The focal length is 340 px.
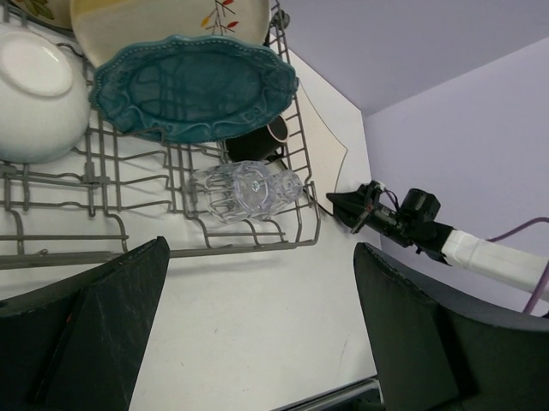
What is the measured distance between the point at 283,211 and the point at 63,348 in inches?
20.03

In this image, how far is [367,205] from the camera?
0.675 m

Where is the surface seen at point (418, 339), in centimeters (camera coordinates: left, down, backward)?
(-3.7, 3.3, -8.4)

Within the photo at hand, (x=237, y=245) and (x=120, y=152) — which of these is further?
(x=237, y=245)

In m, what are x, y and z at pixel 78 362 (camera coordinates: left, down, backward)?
(0.048, 0.039, -0.083)

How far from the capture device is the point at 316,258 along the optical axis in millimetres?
636

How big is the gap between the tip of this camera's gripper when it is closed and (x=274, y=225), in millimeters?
417

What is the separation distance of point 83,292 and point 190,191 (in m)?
0.360

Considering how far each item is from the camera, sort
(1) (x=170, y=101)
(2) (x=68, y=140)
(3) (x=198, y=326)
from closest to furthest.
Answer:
(2) (x=68, y=140), (1) (x=170, y=101), (3) (x=198, y=326)

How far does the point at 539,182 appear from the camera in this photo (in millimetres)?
719

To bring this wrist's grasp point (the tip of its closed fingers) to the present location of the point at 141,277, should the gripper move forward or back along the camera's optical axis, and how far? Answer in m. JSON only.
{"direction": "back", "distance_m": 0.028}

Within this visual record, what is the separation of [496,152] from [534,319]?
87.3 centimetres

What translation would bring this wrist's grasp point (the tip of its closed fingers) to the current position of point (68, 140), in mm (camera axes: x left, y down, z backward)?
(181, -79, -153)

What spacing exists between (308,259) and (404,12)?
0.537 metres

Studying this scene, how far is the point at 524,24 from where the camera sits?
718 millimetres

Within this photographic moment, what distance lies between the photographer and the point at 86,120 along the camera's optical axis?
318 millimetres

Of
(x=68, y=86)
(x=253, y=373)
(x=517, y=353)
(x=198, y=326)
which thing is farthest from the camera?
(x=253, y=373)

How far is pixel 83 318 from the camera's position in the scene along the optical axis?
8.5cm

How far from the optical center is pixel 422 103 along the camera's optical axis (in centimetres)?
93.1

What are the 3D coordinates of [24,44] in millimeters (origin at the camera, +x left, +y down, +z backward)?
(197, -130, -263)

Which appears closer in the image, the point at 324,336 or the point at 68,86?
the point at 68,86

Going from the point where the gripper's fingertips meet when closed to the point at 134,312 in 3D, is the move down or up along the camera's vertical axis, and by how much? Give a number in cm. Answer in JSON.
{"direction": "down", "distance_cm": 1.8}

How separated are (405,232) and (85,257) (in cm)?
56.2

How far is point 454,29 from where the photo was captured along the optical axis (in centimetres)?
72.3

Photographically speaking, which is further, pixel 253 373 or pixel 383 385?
pixel 253 373

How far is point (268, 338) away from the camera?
492 millimetres

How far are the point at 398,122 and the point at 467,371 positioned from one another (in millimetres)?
1001
